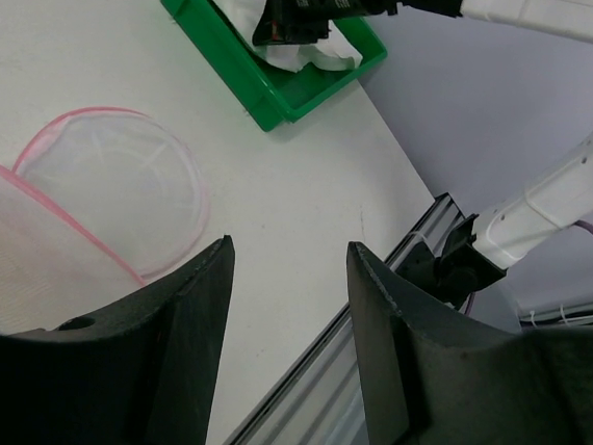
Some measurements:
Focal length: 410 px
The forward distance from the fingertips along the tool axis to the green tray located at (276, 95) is 12.9 inches.
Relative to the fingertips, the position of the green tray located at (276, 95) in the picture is higher.
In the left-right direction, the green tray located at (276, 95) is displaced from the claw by 1.3 inches left.
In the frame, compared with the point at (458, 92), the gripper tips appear lower.
